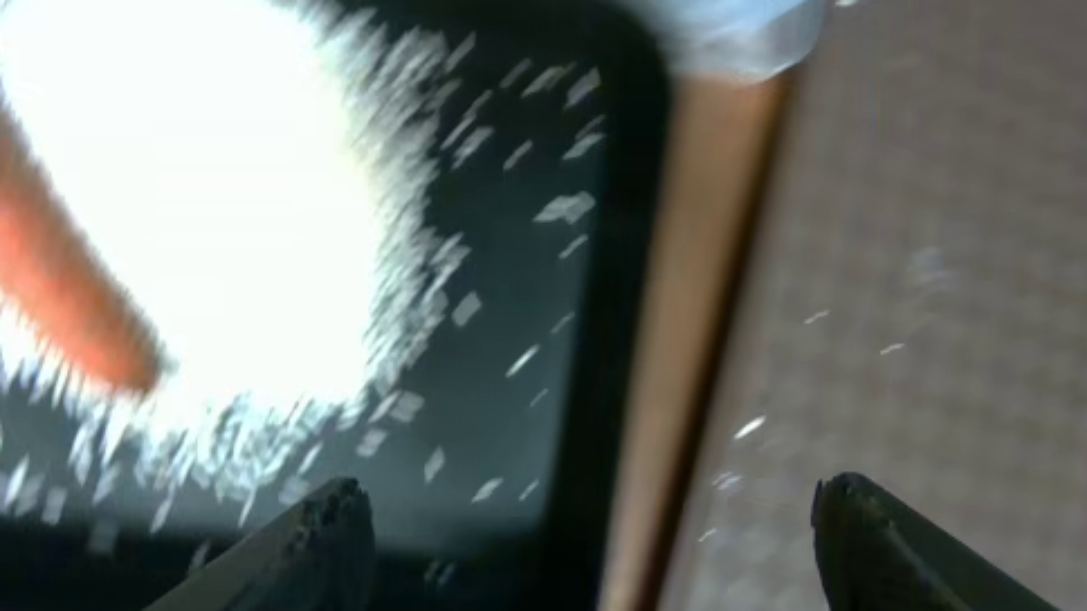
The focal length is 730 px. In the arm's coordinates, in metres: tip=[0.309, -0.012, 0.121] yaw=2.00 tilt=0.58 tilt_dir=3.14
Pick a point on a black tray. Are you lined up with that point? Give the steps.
Black tray: pixel (486, 587)
Spot straight below the gripper: (470, 393)
Error right in the picture ~ 0.006 m
Error up in the picture ~ -0.059 m
Picture right, in the arm's axes = (cos(yaw), sin(yaw)) = (cos(2.00), sin(2.00)) = (-0.416, 0.909)
Picture up, in the arm's axes = (-sin(yaw), cos(yaw)) = (-0.909, -0.416)
Move = error right * picture right + error up * picture up = 0.006 * (-0.416, 0.909) + (-0.059) * (-0.909, -0.416) = (0.051, 0.030) m
Goal = tip + move = (0.309, -0.012) + (0.051, 0.030) = (0.360, 0.018) m
Distance to move = sqrt(0.051**2 + 0.030**2) = 0.059 m
Lined up (within 0.02 m)? 0.059 >= 0.02, so no
